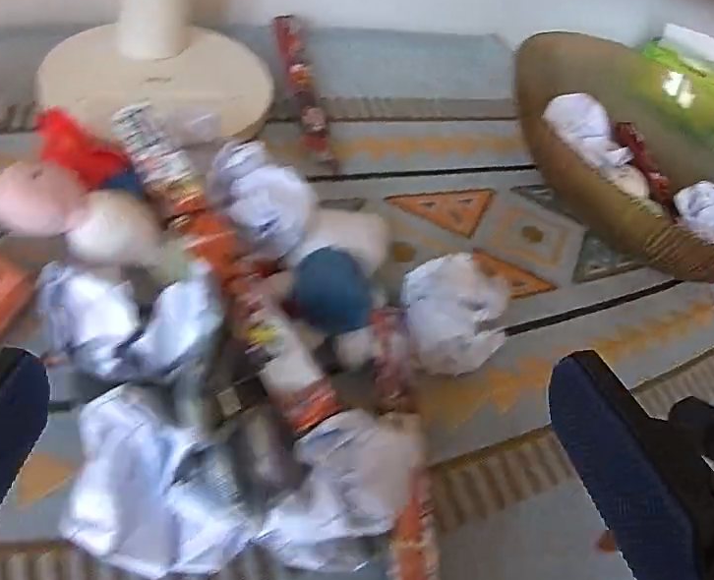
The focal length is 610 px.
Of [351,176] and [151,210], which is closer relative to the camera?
[151,210]

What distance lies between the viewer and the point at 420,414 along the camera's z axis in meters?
0.27

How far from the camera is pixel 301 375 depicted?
217mm

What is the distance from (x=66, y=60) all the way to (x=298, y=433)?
29.3cm

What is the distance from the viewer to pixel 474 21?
1.754ft

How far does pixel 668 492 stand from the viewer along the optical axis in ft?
0.24

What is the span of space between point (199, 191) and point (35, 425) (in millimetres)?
148

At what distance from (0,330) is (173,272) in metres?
0.08

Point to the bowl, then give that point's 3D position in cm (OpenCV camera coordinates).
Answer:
(694,257), at (19.8, -1.1, 31.5)

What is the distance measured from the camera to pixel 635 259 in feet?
1.19

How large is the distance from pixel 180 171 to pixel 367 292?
0.305 feet

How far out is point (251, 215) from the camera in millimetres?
250

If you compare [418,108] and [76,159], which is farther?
[418,108]

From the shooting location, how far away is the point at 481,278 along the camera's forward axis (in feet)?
0.88

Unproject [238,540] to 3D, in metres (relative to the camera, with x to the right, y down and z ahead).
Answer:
(-0.037, 0.086, 0.190)

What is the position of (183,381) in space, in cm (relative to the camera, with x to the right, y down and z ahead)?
(-5.5, 3.1, 19.0)

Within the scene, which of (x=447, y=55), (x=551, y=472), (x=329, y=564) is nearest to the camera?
(x=329, y=564)

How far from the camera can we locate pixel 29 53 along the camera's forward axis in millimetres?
358
